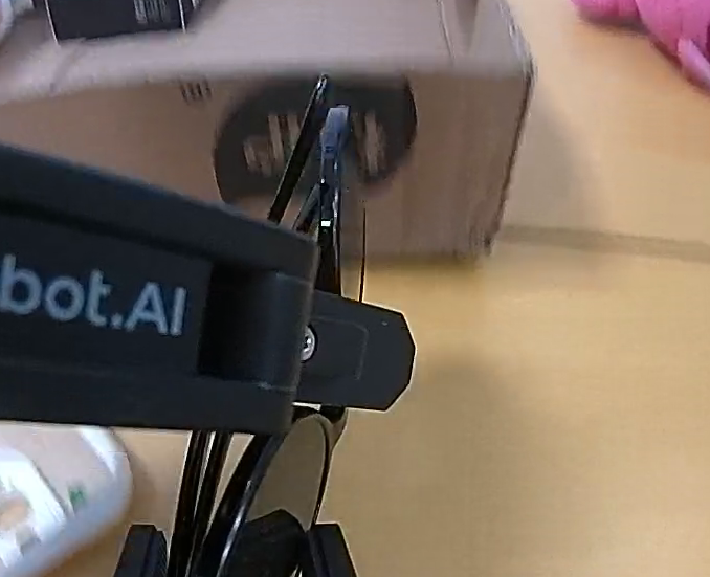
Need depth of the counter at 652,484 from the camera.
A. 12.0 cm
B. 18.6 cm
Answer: B
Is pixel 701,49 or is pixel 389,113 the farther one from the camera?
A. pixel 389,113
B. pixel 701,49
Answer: B
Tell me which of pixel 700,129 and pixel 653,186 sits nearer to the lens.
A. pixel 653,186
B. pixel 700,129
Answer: A
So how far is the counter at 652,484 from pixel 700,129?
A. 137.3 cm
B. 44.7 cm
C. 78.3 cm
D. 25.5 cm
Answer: D
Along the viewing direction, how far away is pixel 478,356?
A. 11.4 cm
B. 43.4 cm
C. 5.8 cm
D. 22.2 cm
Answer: D
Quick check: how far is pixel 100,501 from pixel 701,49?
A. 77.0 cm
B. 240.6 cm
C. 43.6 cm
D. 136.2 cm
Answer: C
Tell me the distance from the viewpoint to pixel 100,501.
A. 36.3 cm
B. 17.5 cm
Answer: B
